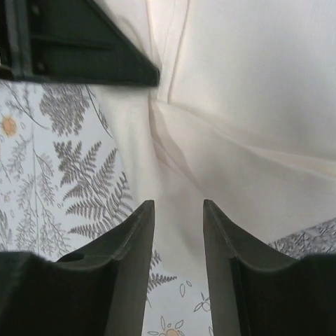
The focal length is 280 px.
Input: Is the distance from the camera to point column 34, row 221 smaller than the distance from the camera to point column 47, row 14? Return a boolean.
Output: False
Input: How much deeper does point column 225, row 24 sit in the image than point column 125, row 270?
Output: My estimate is 107 mm.
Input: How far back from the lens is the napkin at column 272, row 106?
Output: Roughly 168 mm from the viewpoint.
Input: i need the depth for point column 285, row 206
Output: Roughly 169 mm.
